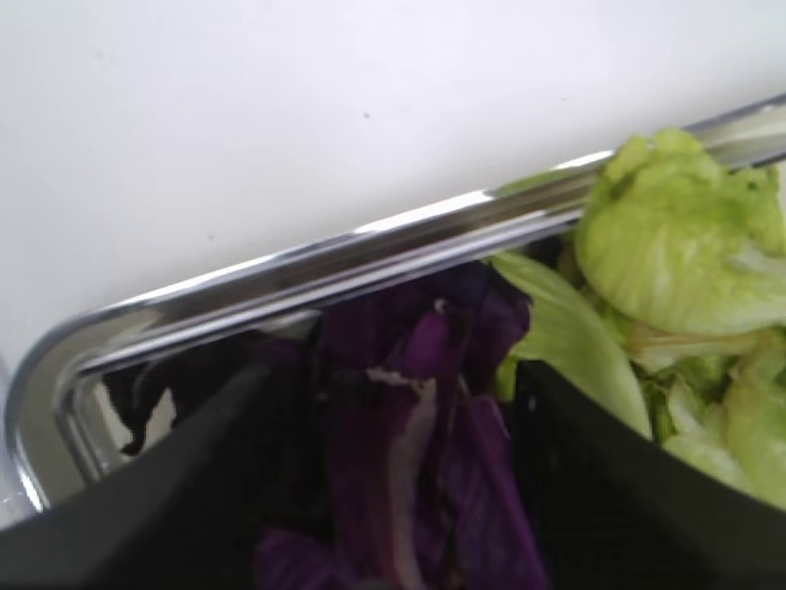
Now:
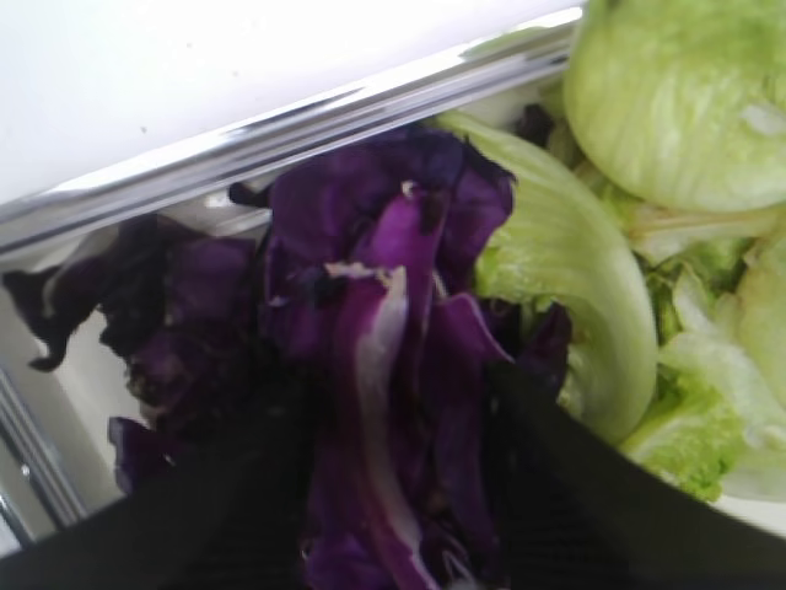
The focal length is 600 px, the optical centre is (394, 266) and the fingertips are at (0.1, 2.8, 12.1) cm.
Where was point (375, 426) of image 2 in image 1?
[402, 519]
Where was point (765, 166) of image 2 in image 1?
[744, 300]
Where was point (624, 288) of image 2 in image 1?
[623, 397]
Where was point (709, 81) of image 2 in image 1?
[694, 236]
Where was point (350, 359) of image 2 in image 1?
[385, 457]
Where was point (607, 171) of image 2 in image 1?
[609, 299]
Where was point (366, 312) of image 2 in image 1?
[401, 417]
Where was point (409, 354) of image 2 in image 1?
[436, 454]
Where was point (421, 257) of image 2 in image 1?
[449, 367]
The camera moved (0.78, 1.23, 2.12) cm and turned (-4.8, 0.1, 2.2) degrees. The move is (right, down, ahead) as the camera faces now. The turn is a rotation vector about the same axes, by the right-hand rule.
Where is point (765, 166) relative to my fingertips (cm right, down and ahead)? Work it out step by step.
Same point in image 1: (744, 300)
Lens distortion: small
Corrected for the turn = (744, 300) rotated by (4.8, -0.1, -2.2) degrees = (743, 236)
Shift in y = 236 - 166 = 70 px
Pixels from centre = 236 - 266 = -30 px
Depth = (focal length * move down - pixels from centre * move ahead) / shift = (600 * 1.23 - (-30) * 2.12) / 70 = (738 - (-63.6)) / 70 = 801.6 / 70 = 11.5 cm
Right of the camera = (x - centre x) * depth / focal length = (765 - 394) * 11.5 / 600 = 7.1 cm
Down from the camera = (y - centre y) * depth / focal length = (166 - 266) * 11.5 / 600 = -1.9 cm
Offset = (right, down, depth) - fingertips = (7.1, -1.9, 11.5) - (0.1, 2.8, 12.1) = (7.0, -4.7, -0.6) cm
Would the fingertips close on that exact spot? no
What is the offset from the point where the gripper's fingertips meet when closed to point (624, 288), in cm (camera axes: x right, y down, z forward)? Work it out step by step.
Same point in image 1: (623, 397)
Lens distortion: small
Corrected for the turn = (623, 397) rotated by (4.8, -0.1, -2.2) degrees = (622, 336)
Shift in y = 336 - 288 = 48 px
Pixels from centre = 336 - 266 = 70 px
Depth = (focal length * move down - pixels from centre * move ahead) / shift = (600 * 1.23 - 70 * 2.12) / 48 = (738 - 148.4) / 48 = 589.6 / 48 = 12.3 cm
Right of the camera = (x - centre x) * depth / focal length = (624 - 394) * 12.3 / 600 = 4.7 cm
Down from the camera = (y - centre y) * depth / focal length = (288 - 266) * 12.3 / 600 = 0.5 cm
Offset = (right, down, depth) - fingertips = (4.7, 0.5, 12.3) - (0.1, 2.8, 12.1) = (4.6, -2.3, 0.2) cm
Would the fingertips close on that exact spot? no
